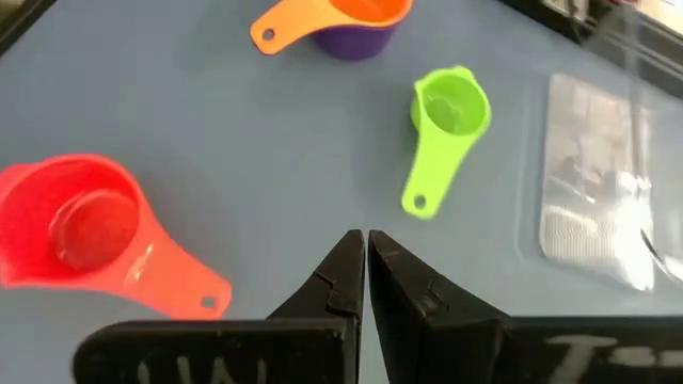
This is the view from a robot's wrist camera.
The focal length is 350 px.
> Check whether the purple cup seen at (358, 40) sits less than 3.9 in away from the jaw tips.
no
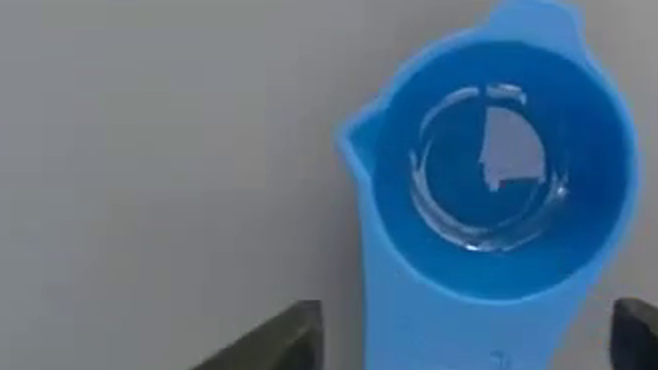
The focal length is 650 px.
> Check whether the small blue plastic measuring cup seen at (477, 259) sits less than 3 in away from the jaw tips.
yes
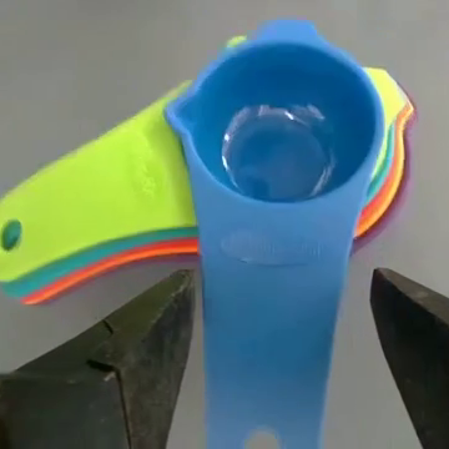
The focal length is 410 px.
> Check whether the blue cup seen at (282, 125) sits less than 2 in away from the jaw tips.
no
